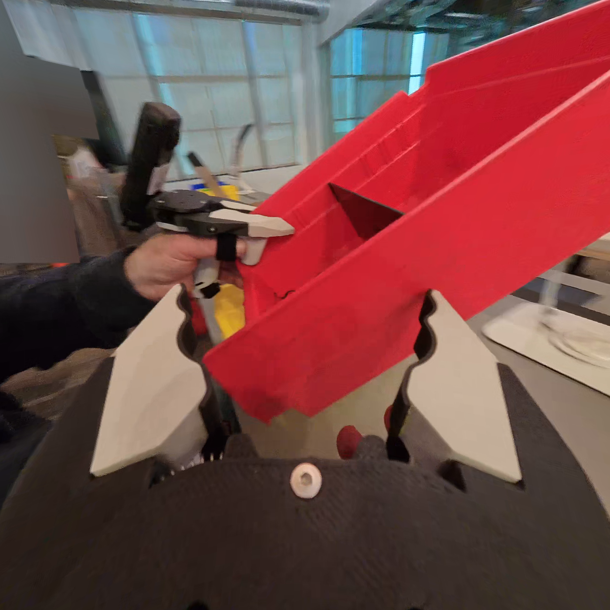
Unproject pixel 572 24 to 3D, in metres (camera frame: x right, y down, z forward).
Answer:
(0.155, -0.162, 0.148)

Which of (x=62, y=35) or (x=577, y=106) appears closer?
(x=577, y=106)

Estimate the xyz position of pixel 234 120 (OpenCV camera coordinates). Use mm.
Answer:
(-1230, -3238, 4493)

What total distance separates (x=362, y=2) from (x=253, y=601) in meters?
5.130

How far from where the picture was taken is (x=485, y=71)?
0.205 meters

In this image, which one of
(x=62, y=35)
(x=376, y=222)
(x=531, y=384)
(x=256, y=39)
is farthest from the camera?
(x=256, y=39)

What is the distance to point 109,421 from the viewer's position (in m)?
0.064

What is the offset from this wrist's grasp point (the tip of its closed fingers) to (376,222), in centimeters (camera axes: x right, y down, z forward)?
(6.3, -5.9, 7.6)

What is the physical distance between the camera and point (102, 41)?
3.454 m

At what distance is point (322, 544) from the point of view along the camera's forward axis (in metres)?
0.042

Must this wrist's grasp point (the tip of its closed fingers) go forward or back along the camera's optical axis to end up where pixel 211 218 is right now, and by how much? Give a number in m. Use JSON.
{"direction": "forward", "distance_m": 0.108}

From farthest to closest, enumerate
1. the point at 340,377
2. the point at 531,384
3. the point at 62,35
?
the point at 62,35 → the point at 531,384 → the point at 340,377

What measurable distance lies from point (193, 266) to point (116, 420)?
253mm

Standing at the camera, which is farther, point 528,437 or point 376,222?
point 376,222

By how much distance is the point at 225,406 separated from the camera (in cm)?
38.7

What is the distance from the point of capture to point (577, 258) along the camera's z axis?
1596mm

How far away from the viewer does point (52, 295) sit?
28.5 cm

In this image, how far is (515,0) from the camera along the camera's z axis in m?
3.263

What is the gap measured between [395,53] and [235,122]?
343.7 centimetres

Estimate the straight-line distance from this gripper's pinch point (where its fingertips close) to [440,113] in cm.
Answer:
25.4

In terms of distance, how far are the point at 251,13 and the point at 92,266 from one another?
5844 millimetres

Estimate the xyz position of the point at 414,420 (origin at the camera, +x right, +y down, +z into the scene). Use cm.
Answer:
(2.9, 3.0, 6.7)

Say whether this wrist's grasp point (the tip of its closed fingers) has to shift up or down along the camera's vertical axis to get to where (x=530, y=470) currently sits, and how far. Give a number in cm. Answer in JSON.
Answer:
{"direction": "down", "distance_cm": 5.0}

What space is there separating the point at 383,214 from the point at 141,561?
8.40 inches

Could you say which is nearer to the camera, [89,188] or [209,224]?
[209,224]

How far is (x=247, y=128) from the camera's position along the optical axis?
2.117 metres

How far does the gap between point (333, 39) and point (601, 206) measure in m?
5.642
